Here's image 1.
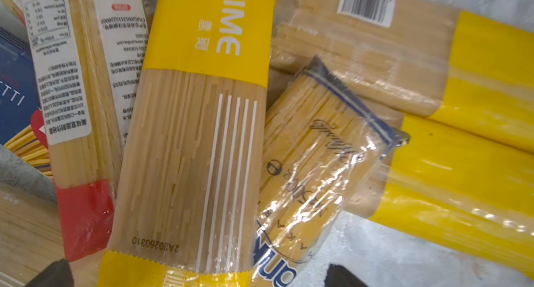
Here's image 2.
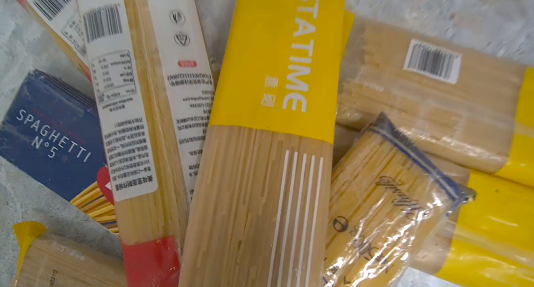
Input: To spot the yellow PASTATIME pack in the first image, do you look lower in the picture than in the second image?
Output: No.
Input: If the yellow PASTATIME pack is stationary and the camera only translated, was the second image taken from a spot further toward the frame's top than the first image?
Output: Yes.
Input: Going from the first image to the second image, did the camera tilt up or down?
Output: Up.
